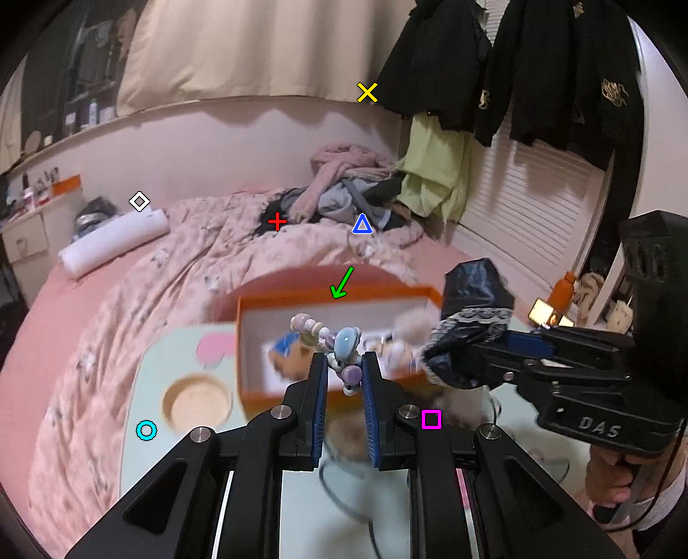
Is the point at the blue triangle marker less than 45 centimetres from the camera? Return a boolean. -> false
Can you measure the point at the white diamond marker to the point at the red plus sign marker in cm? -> 80.3 centimetres
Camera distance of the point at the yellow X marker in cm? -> 106.1 centimetres
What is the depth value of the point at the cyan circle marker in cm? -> 17.5 centimetres
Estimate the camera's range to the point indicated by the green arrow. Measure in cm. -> 29.3 centimetres
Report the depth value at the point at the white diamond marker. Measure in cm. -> 100.1 centimetres
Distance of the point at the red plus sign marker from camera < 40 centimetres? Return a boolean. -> false
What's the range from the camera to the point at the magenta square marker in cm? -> 7.4 centimetres
